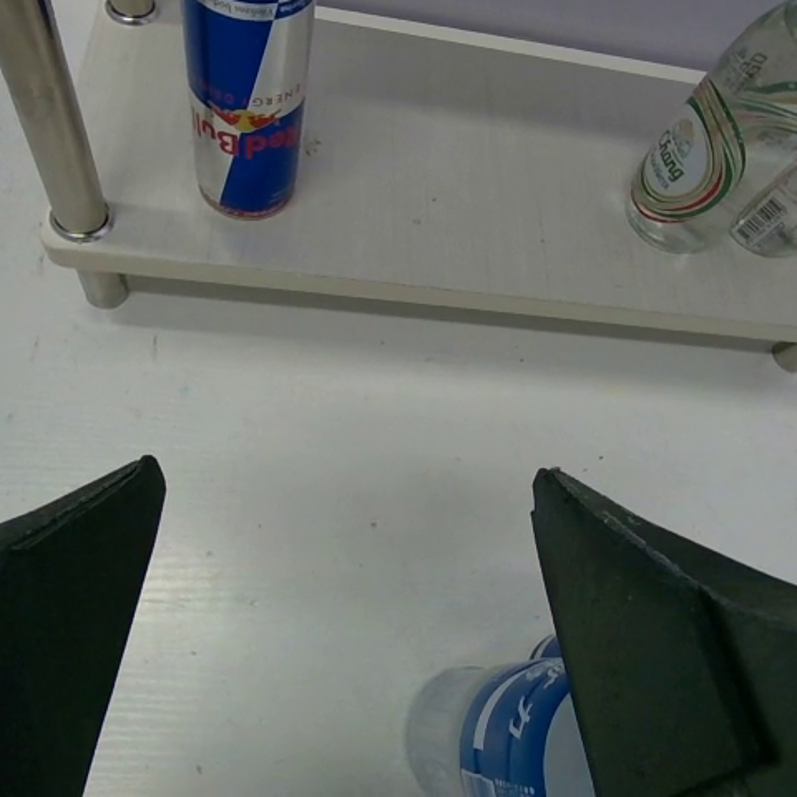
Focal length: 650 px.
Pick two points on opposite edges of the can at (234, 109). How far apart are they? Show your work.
True span ≈ 4.8 cm
Opposite edges: (193, 109), (303, 109)
Span in pixels = 303 - 193 = 110 px
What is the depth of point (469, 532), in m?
0.363
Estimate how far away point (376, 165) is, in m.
0.374
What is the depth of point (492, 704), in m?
0.230
